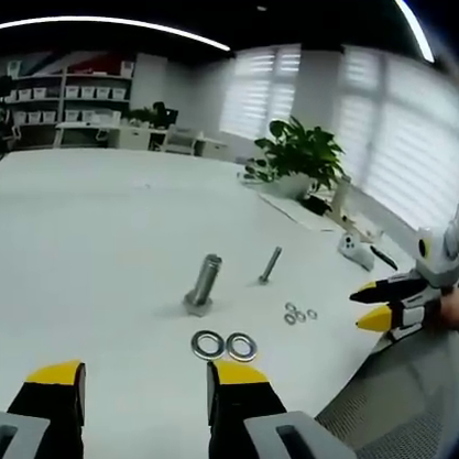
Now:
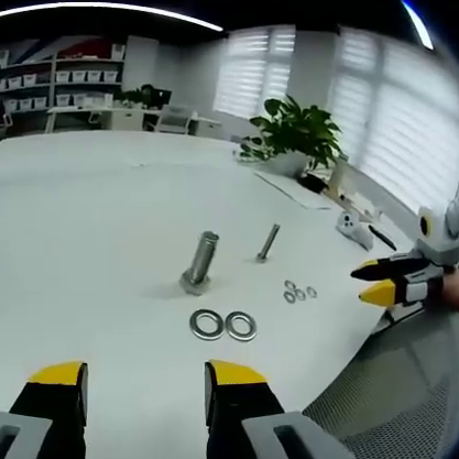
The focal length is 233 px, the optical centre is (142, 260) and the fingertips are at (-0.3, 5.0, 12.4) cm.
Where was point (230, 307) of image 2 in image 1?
[231, 329]
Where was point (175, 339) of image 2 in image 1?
[176, 359]
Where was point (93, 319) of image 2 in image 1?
[95, 335]
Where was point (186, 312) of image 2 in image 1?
[188, 332]
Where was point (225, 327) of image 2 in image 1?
[225, 348]
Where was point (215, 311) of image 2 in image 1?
[216, 332]
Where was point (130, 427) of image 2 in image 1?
[129, 442]
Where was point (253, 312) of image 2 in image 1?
[254, 333]
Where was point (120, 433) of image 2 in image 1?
[120, 447]
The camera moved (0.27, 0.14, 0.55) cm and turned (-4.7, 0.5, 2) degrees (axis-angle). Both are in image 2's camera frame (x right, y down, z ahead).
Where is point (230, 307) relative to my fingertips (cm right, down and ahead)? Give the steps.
In image 1: (231, 329)
Lens distortion: too large to triangulate
Depth by eye ≈ 23.9 cm
Right of the camera ≈ 9.6 cm
Down from the camera ≈ 5.2 cm
From the fingertips = (right, down, depth) − fingertips = (9.6, 5.2, 23.9) − (-0.3, 5.0, 12.4) = (9.9, 0.2, 11.5) cm
Between the fingers? no
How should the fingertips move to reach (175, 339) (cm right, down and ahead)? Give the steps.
In image 1: (176, 359)
Lens distortion: small
Corrected for the turn = (176, 359) rotated by (4.7, -0.5, -2) degrees = (176, 336)
Disparity in y = 336 − 339 = -3 px, too small to triangulate
Depth by eye ≈ 20.4 cm
Right of the camera ≈ 3.0 cm
Down from the camera ≈ 7.3 cm
From the fingertips = (right, down, depth) − fingertips = (3.0, 7.3, 20.4) − (-0.3, 5.0, 12.4) = (3.3, 2.3, 8.0) cm
Between the fingers? no
